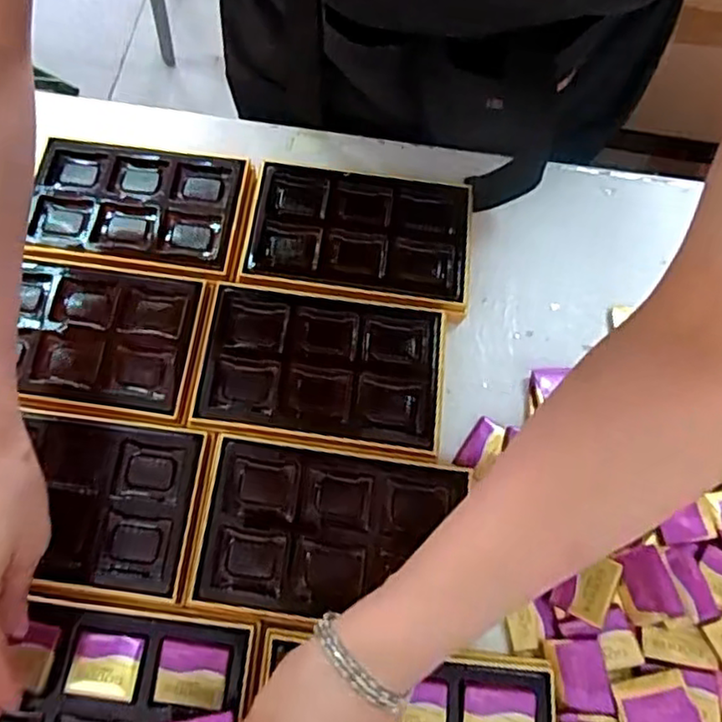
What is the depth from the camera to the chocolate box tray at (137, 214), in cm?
49.6
